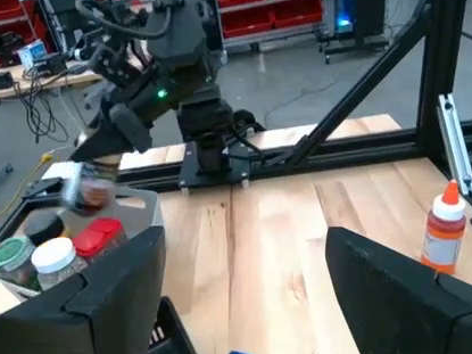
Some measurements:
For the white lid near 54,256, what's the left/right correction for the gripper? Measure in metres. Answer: 0.183 meters left
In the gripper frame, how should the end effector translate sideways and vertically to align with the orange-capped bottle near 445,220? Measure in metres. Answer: 0.223 meters right; 0.108 meters down
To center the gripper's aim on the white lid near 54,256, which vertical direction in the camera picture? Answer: down
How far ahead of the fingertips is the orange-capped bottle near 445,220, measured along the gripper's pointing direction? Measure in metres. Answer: 0.239 meters
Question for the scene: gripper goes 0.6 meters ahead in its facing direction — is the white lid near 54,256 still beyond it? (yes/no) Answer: no
